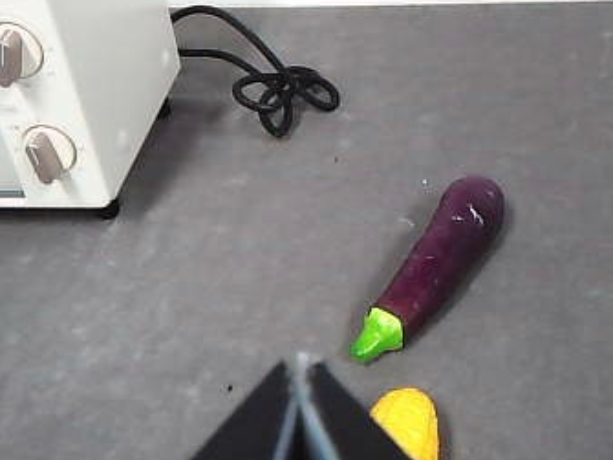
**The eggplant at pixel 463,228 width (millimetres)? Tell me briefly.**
The eggplant at pixel 463,228: about 35 mm.

